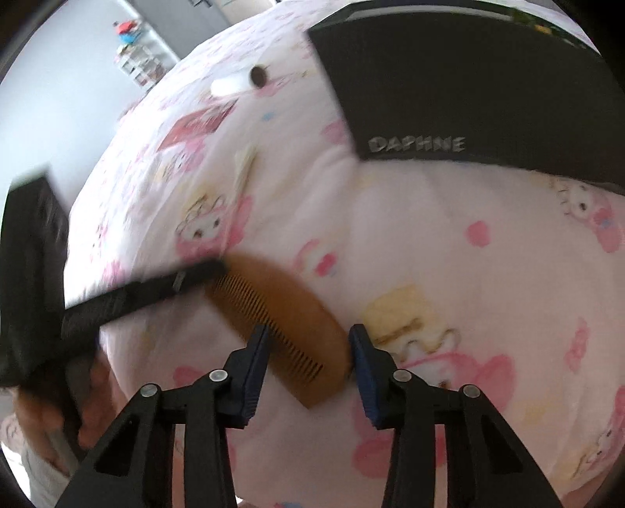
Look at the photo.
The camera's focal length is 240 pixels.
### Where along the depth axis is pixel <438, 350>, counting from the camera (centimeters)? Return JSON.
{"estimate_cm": 9.7}

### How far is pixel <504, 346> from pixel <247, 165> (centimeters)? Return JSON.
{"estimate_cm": 23.3}

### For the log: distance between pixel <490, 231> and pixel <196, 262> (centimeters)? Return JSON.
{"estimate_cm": 17.5}

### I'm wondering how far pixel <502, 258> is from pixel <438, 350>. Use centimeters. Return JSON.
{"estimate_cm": 6.2}

